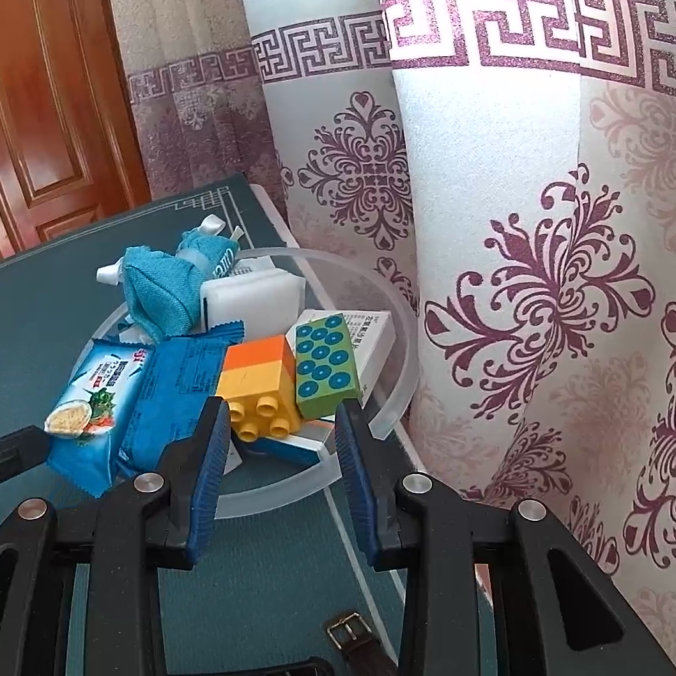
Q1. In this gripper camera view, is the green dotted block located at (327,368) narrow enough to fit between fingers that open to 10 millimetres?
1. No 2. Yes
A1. 1. No

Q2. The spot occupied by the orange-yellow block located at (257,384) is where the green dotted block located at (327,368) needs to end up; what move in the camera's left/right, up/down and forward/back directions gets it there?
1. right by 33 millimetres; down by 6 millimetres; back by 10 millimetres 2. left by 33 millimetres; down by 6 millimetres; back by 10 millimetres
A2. 2. left by 33 millimetres; down by 6 millimetres; back by 10 millimetres

